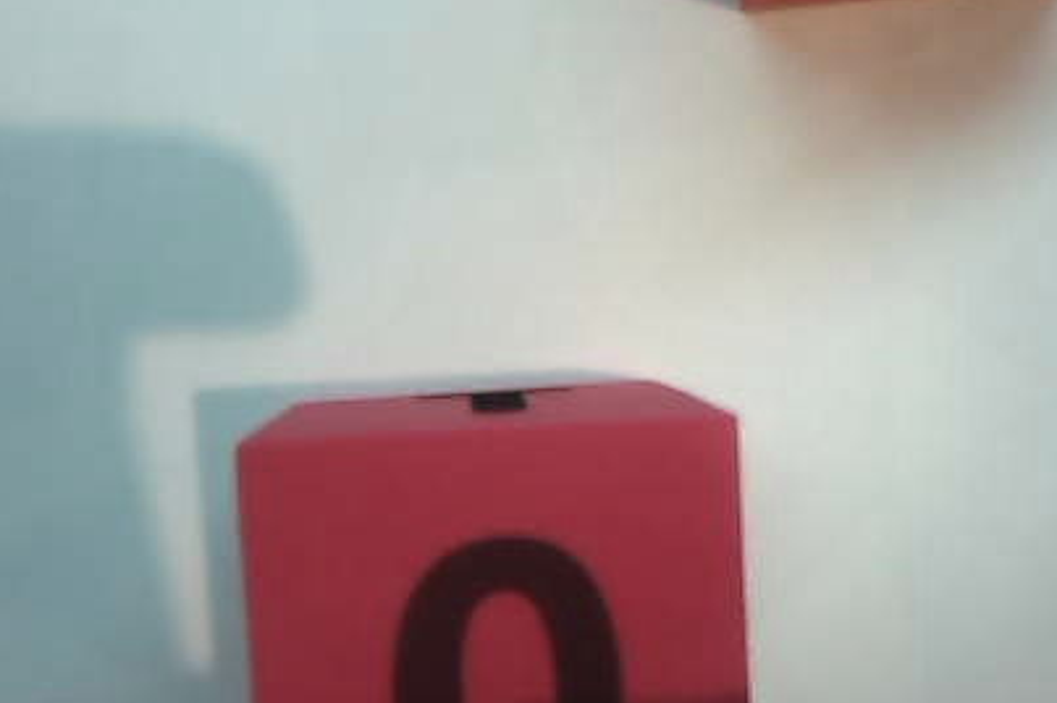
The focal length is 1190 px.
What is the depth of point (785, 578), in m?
0.178
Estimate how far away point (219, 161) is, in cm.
16.2
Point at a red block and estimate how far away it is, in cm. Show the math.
Location: (499, 622)
Edges: (252, 679), (744, 644)
Apparent size = √((744 - 252)² + (679 - 644)²) = 493 px
True size ≈ 5.0 cm
Distance = focal length · true size / apparent size = 1190 · 5.0 / 493 = 12.1 cm
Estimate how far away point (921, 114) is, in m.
0.178
